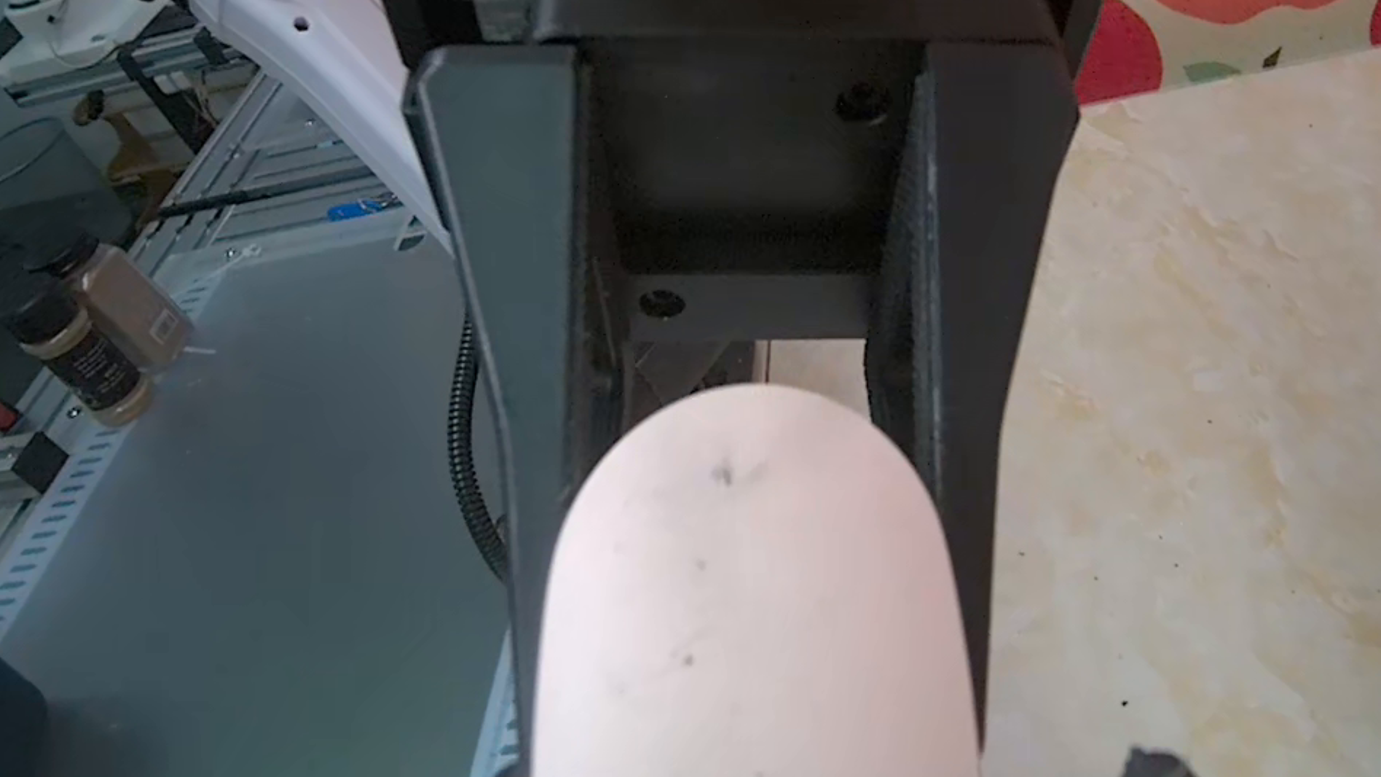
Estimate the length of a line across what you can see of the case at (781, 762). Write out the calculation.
True span ≈ 3.8 cm
Edge pixels: (528, 776), (979, 752)
Span in pixels = √((979 - 528)² + (776 - 752)²) = 452 px
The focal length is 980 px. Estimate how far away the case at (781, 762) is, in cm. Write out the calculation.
Depth = focal length × true span / span in pixels = 980 × 3.8 / 452 = 8.2 cm
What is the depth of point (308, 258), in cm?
78.8
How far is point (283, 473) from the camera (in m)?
0.623
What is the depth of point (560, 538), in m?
0.089
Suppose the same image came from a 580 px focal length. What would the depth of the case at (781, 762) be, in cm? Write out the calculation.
Depth = focal length × true span / span in pixels = 580 × 3.8 / 452 = 4.9 cm
